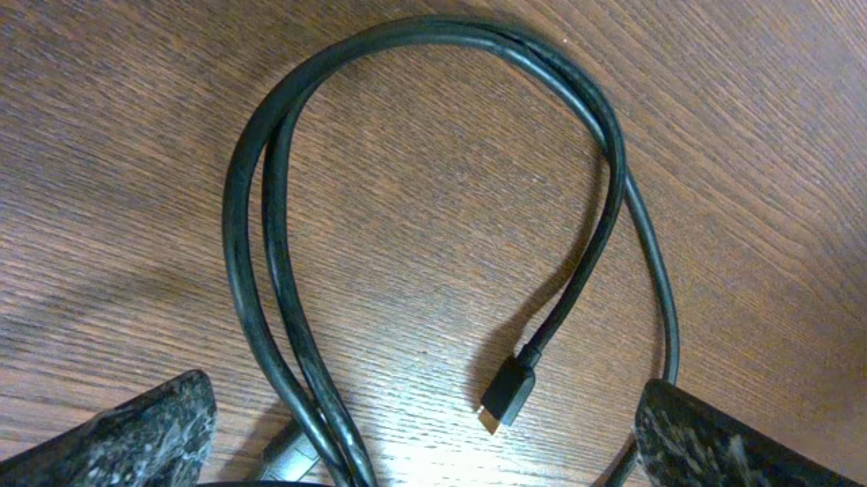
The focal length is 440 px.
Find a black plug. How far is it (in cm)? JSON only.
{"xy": [510, 387], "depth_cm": 16.5}
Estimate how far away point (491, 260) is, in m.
0.161
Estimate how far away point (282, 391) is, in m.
0.119
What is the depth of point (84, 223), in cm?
11.6
